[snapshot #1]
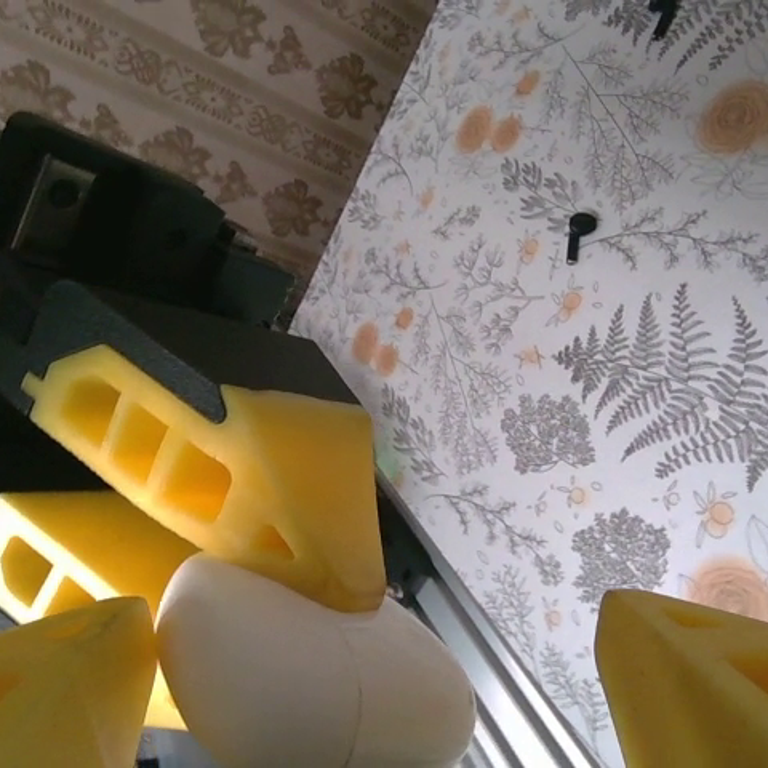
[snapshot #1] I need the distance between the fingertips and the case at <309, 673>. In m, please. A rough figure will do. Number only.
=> 0.02
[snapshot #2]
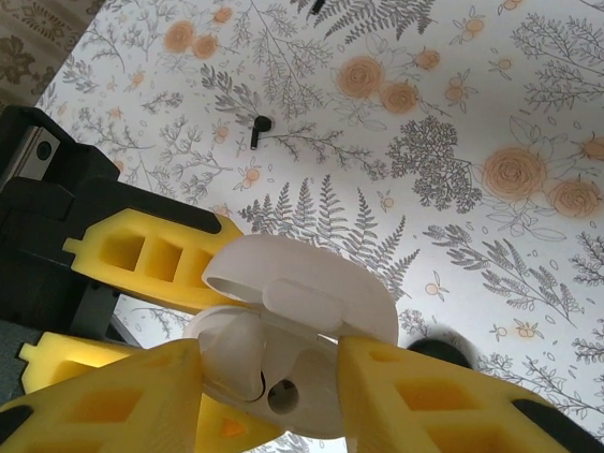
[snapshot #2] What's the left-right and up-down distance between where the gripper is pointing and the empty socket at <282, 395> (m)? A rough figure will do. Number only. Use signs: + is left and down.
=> [0.00, 0.01]
